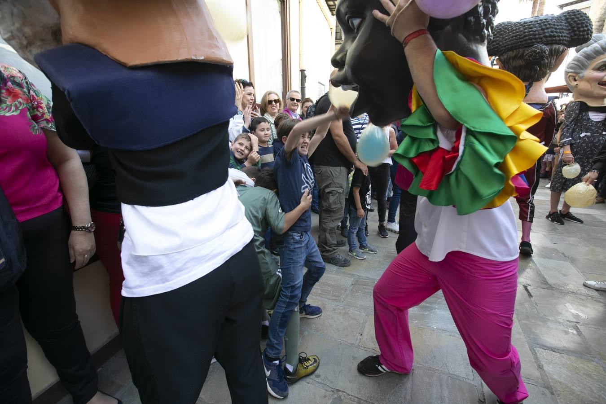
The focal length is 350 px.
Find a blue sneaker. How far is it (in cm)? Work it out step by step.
Pixel: (275, 378)
Opposite edges: (263, 349), (282, 398)
Size in pixels = √((282 - 263)² + (398 - 349)²) = 53 px
Real size ≈ 24.5 cm
Distance = focal length · real size / size in pixels = 350 · 24.5 / 53 = 161.8 cm
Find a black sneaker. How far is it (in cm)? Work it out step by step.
Pixel: (372, 367)
Opposite edges: (357, 364), (391, 371)
Size in pixels = √((391 - 357)² + (371 - 364)²) = 35 px
Real size ≈ 16.9 cm
Distance = focal length · real size / size in pixels = 350 · 16.9 / 35 = 169.0 cm
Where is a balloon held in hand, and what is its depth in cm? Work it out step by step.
Pixel: (372, 146)
Opposite edges: (371, 166), (374, 125)
Size in pixels = √((374 - 371)² + (166 - 125)²) = 41 px
Real size ≈ 19.4 cm
Distance = focal length · real size / size in pixels = 350 · 19.4 / 41 = 165.6 cm
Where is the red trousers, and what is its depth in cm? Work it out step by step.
Pixel: (110, 254)
Opposite edges: (103, 212), (117, 324)
Size in pixels = √((117 - 103)² + (324 - 212)²) = 113 px
Real size ≈ 52.6 cm
Distance = focal length · real size / size in pixels = 350 · 52.6 / 113 = 162.9 cm
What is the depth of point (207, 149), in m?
0.939
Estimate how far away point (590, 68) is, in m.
2.737
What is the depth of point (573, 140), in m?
3.420
